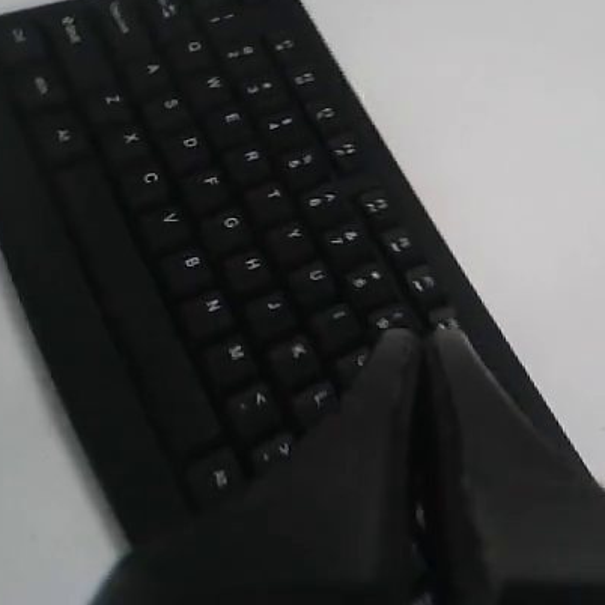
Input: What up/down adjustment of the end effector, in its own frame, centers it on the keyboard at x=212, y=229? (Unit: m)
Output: down by 0.026
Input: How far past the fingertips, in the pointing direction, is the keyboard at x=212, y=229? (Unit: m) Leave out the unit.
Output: 0.154
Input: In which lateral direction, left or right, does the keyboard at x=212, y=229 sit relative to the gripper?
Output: left
